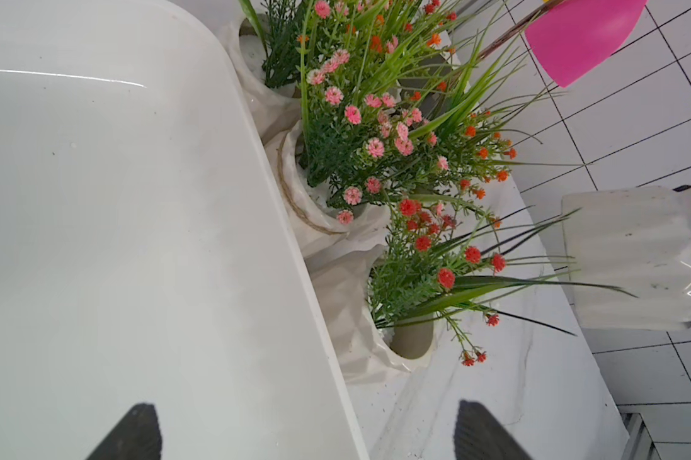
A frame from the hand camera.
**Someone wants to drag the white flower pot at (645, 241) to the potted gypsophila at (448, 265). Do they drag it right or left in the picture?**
left

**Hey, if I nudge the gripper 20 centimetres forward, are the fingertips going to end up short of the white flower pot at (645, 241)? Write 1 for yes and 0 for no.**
0

